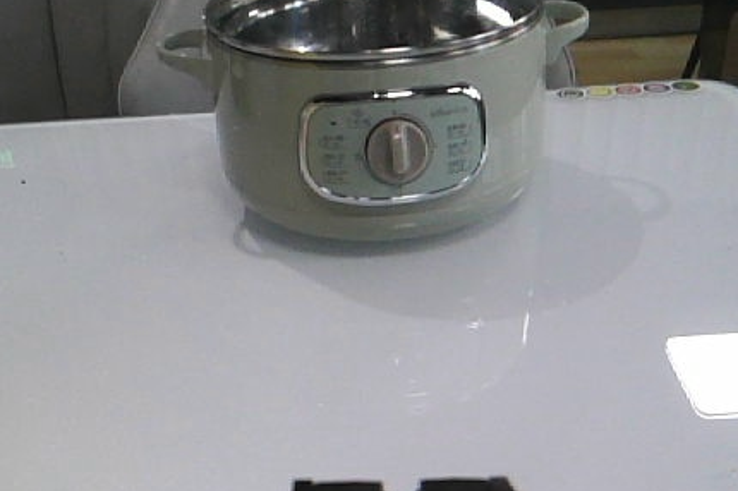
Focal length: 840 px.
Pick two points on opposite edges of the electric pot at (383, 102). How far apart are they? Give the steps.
Real size ≈ 25.0 cm
Edges: (203, 20), (537, 155)
Size in the image = sqrt((537 - 203)^2 + (155 - 20)^2) = 360 px
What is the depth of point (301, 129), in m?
0.53
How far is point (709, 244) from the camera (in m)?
0.59
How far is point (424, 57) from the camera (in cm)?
51.5
